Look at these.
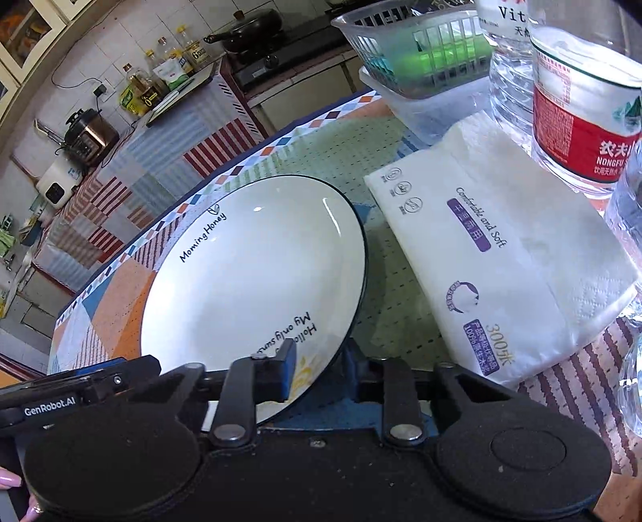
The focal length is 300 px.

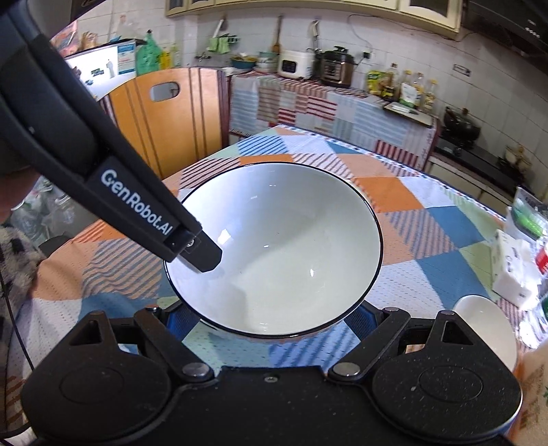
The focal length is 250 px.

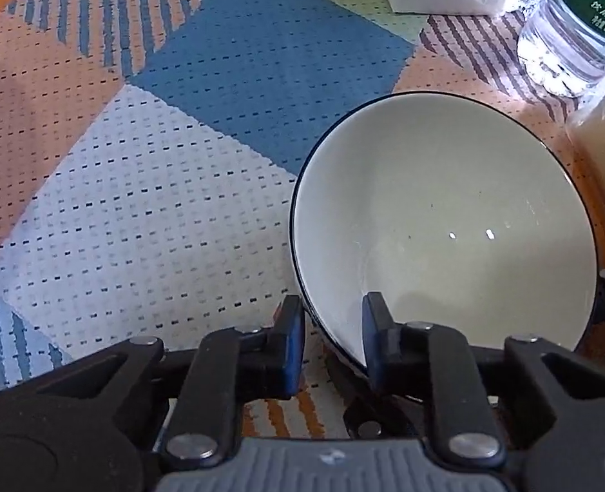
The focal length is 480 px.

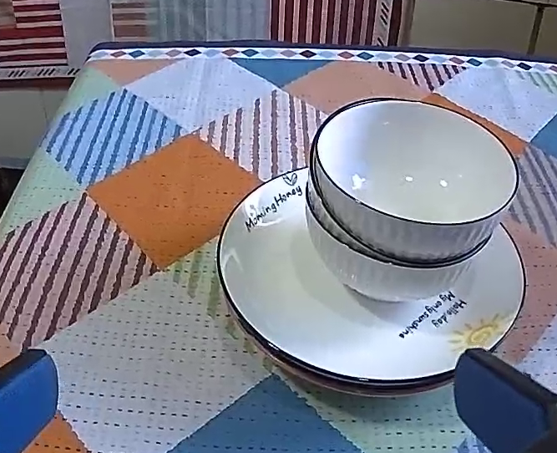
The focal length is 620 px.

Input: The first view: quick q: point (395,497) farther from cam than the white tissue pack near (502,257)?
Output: No.
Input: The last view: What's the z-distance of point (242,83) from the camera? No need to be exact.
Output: 656 mm.
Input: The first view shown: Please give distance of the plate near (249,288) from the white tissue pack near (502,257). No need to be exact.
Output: 176 mm.
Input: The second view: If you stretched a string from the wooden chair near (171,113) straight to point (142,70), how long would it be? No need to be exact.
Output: 1856 mm.
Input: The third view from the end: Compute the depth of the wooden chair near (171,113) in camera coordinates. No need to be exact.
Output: 622 mm.
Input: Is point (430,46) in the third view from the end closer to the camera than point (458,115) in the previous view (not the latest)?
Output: No.
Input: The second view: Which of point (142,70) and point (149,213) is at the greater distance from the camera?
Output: Point (142,70).
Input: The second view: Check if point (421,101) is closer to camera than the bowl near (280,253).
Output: No.
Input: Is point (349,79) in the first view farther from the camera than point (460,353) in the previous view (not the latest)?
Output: Yes.
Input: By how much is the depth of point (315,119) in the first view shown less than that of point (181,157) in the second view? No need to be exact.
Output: 387 mm.
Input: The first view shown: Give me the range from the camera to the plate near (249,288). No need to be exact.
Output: 225 mm.
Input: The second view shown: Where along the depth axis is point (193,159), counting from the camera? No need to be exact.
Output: 742 mm.
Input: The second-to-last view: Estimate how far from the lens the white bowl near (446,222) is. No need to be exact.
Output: 167 mm.
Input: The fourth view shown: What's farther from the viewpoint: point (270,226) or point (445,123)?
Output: Point (270,226).
